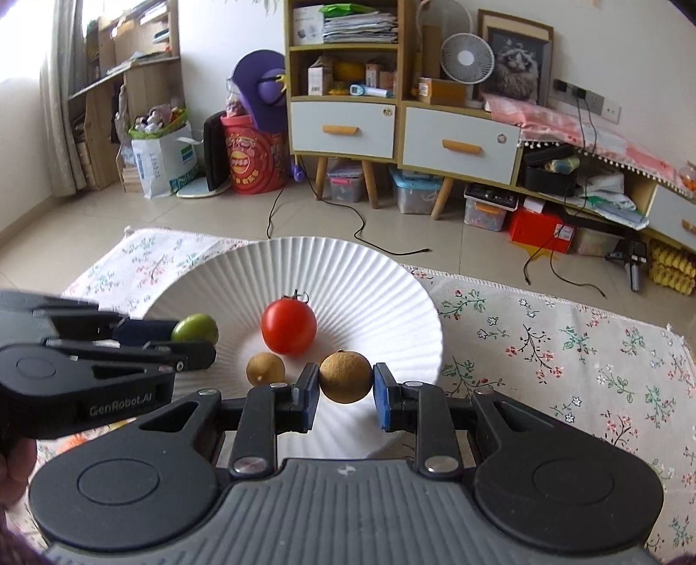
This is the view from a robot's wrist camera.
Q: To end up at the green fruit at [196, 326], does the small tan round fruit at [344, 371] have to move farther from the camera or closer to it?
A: farther
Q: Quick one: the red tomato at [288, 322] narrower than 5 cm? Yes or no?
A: yes
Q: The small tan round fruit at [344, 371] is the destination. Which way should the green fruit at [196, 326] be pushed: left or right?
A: right
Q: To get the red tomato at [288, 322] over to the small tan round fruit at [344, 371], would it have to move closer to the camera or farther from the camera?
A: closer
